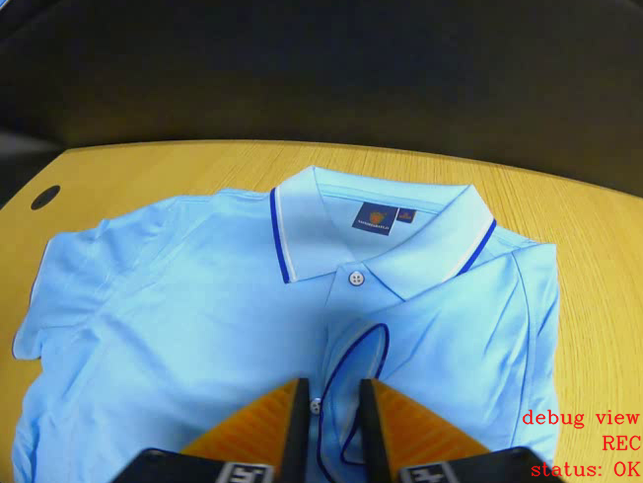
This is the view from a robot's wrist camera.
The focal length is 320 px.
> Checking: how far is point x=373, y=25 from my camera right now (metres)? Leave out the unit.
0.168
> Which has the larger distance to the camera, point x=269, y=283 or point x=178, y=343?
point x=269, y=283
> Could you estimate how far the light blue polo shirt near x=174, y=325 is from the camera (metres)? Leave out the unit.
0.174
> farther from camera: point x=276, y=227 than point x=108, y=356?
yes
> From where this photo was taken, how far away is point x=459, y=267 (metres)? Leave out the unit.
0.191
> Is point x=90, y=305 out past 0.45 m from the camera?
no
